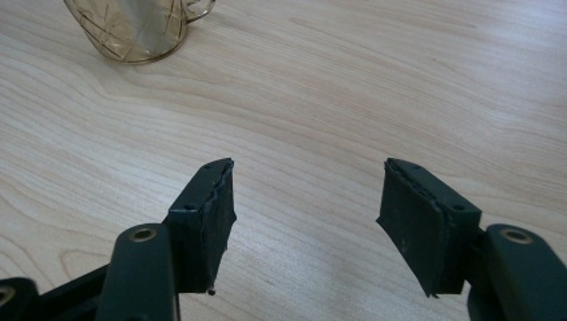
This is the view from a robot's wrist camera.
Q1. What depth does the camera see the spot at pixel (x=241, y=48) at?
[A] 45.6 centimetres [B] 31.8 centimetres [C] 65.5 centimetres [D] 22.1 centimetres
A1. D

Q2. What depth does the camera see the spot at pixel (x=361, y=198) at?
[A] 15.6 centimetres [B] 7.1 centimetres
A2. A

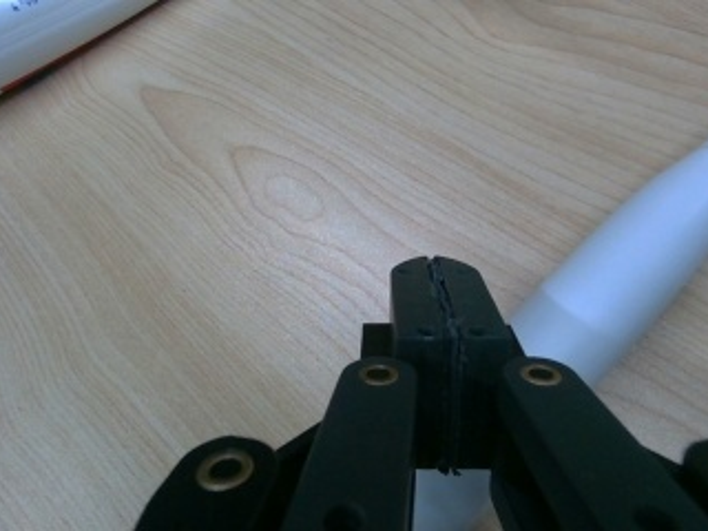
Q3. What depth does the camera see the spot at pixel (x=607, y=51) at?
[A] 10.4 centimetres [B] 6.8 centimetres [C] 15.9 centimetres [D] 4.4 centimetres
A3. C

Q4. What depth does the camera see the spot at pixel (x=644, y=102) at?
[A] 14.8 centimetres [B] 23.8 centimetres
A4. A

